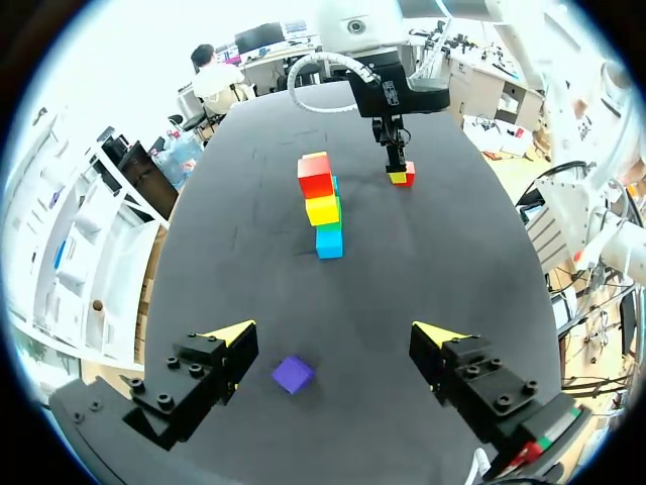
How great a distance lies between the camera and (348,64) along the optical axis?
0.539 ft

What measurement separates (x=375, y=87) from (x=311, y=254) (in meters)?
0.225

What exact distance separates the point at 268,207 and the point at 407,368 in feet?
1.000

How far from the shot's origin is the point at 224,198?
360mm

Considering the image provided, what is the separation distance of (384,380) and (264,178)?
37.4 cm

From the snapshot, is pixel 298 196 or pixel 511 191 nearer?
pixel 298 196

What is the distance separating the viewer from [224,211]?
343 millimetres

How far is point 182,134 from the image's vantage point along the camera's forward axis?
55.86 inches

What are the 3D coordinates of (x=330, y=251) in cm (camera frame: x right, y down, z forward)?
(-0.3, 0.5, 26.0)

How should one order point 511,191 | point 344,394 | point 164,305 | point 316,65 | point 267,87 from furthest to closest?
point 267,87
point 316,65
point 511,191
point 164,305
point 344,394

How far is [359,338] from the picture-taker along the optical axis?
22.5 cm

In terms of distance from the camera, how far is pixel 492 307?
216 millimetres

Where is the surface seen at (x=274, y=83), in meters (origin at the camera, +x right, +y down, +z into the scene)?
(-0.807, -2.250, 2.203)

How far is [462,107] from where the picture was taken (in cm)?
137.0

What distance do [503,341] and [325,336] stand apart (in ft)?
0.775

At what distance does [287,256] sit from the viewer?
28.6 centimetres

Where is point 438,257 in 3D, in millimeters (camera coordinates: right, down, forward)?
(142, 13, 261)

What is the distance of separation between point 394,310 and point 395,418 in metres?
0.133

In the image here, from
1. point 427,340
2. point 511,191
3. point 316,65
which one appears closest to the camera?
point 427,340

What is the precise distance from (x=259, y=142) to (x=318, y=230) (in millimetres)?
325

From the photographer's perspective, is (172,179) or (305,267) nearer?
(305,267)

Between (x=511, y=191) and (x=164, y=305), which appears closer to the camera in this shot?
(x=164, y=305)

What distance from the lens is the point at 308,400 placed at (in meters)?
0.195
